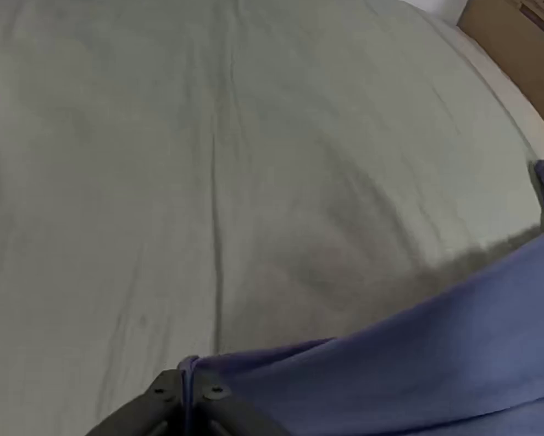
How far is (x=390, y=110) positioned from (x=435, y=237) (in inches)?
5.60

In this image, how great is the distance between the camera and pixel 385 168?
0.242 meters

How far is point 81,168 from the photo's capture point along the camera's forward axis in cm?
17.0

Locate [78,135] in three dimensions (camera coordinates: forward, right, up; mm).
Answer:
(184, -131, 61)

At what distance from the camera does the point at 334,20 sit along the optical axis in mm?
424

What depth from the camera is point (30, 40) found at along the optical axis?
251 mm

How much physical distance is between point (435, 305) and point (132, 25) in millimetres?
389

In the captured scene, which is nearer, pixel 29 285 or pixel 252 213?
pixel 29 285

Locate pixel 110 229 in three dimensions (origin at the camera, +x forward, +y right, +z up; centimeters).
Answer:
(15.4, -8.7, -0.6)

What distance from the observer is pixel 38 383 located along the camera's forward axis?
10.1cm

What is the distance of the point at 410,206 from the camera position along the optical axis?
22.7cm

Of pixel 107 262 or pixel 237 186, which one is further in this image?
pixel 237 186

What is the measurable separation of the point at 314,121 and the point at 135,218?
0.163 meters

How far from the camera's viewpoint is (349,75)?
317mm

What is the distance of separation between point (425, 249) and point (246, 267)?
131 mm

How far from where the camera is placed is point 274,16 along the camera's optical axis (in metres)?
0.376

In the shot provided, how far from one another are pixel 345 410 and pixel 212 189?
5.76 inches

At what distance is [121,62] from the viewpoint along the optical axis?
0.799ft

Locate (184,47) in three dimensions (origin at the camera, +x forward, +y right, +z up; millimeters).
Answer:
(278, -77, 174)

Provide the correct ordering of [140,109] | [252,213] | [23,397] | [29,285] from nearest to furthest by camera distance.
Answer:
[23,397]
[29,285]
[252,213]
[140,109]

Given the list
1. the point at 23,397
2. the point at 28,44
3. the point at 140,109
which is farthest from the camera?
the point at 28,44

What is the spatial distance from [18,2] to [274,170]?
21.45 inches

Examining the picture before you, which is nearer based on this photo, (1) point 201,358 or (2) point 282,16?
(1) point 201,358
